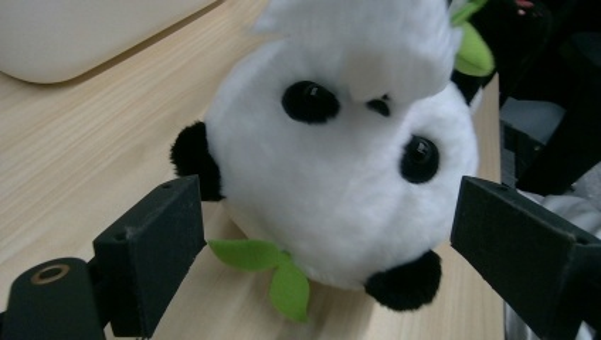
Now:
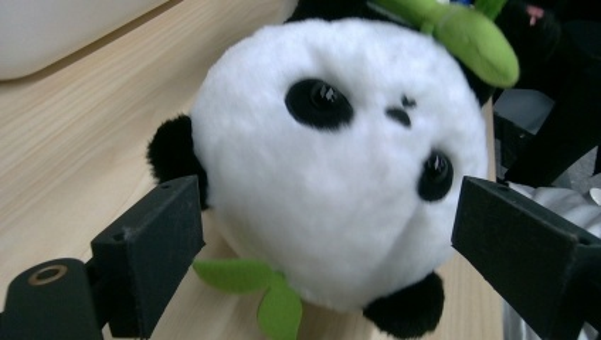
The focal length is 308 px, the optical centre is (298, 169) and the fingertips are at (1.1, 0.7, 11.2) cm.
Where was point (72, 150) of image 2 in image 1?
[107, 145]
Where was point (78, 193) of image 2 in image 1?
[112, 183]
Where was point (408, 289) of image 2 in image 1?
[406, 266]
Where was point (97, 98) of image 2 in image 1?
[129, 100]
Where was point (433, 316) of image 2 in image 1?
[428, 290]
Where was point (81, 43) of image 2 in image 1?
[116, 50]
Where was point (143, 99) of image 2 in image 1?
[169, 102]
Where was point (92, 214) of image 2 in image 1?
[124, 202]
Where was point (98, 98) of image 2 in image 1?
[130, 100]
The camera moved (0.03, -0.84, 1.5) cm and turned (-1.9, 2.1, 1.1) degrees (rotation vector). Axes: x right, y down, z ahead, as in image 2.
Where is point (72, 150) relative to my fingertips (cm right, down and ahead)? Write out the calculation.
Same point in image 1: (107, 145)
Lens distortion: small
Corrected for the turn = (107, 145) rotated by (1.9, -2.1, -1.1) degrees = (90, 138)
Parallax in x = 90 - 72 = 18 px
Pixels from centre = 90 - 298 = -208 px
Depth = (focal length * move right - pixels from centre * move ahead) / parallax = (308 * 0.03 - (-208) * 1.5) / 18 = (9.24 - (-312)) / 18 = 321.24 / 18 = 17.8 cm
Right of the camera = (x - centre x) * depth / focal length = (72 - 298) * 17.8 / 308 = -13.1 cm
Down from the camera = (y - centre y) * depth / focal length = (150 - 169) * 17.8 / 308 = -1.1 cm
Offset = (right, down, depth) - fingertips = (-13.1, -1.1, 17.8) - (1.1, 0.7, 11.2) = (-14.2, -1.8, 6.6) cm
Between the fingers? no
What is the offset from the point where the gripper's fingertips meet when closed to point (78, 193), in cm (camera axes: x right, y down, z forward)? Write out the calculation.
Same point in image 1: (112, 183)
Lens distortion: small
Corrected for the turn = (112, 183) rotated by (1.9, -2.1, -1.1) degrees = (97, 177)
Parallax in x = 97 - 78 = 19 px
Pixels from centre = 97 - 298 = -201 px
Depth = (focal length * move right - pixels from centre * move ahead) / parallax = (308 * 0.03 - (-201) * 1.5) / 19 = (9.24 - (-301.5)) / 19 = 310.74 / 19 = 16.4 cm
Right of the camera ~ -11.9 cm
Down from the camera ~ 1.3 cm
Offset = (right, down, depth) - fingertips = (-11.9, 1.3, 16.4) - (1.1, 0.7, 11.2) = (-13.0, 0.6, 5.2) cm
Between the fingers? no
